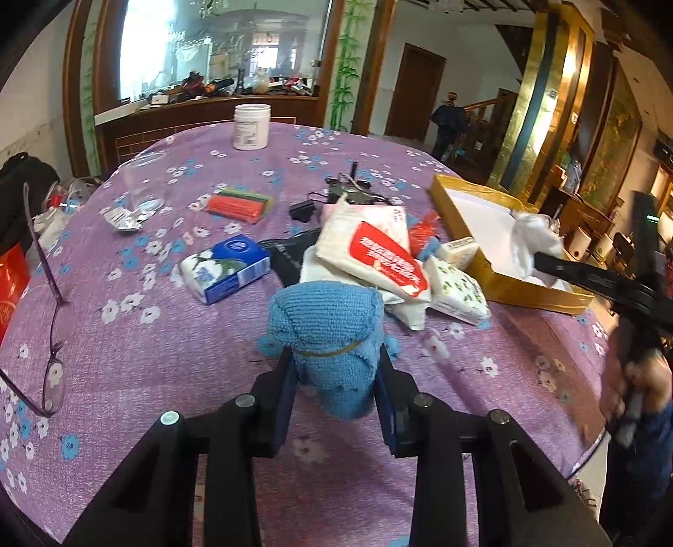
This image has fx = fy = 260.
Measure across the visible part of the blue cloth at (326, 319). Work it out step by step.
Physical size: about 4.7 cm
Endpoints: (316, 390), (333, 281)
Apparent size = sqrt((333 - 316)^2 + (390 - 281)^2) = 110 px
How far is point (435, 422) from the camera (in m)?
0.07
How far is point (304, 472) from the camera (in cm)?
12.8
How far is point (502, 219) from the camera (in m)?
0.45
